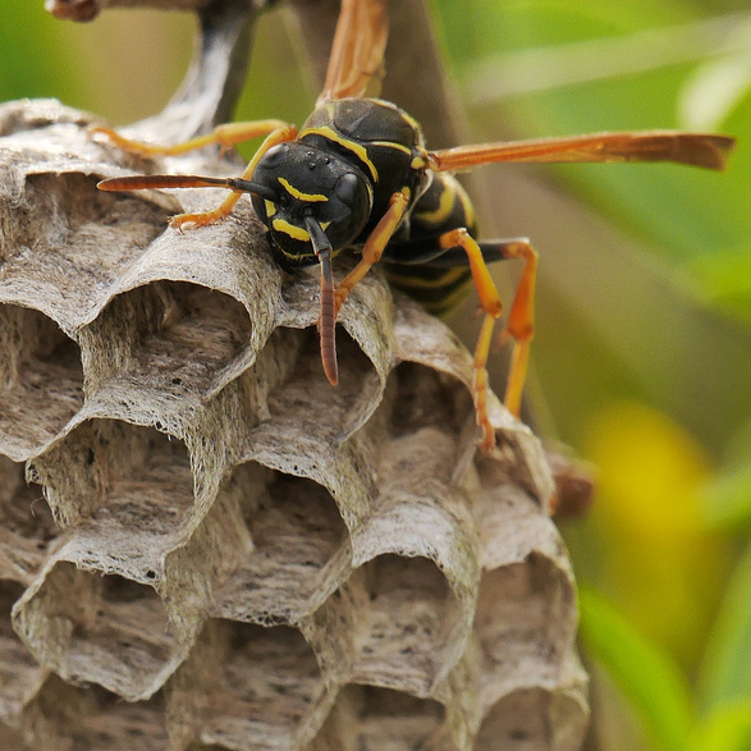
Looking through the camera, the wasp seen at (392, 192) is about 5.7 centimetres away.
